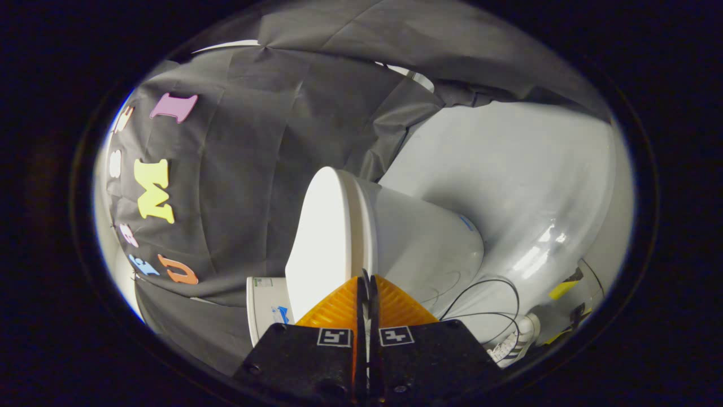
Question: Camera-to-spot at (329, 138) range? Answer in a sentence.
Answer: Its depth is about 34.4 in.

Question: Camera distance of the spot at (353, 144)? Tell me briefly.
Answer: Approximately 37.4 in.

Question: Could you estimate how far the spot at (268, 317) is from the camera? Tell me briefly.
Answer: 15.3 in, roughly.

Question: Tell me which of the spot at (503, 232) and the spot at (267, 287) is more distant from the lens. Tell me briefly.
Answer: The spot at (267, 287).

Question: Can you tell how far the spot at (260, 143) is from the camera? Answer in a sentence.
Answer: It's 28.6 in away.

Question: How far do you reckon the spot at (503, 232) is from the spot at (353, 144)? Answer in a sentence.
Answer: I'd say 33.8 in.

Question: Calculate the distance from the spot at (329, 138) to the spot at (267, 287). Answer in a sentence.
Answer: That's roughly 32.8 in.

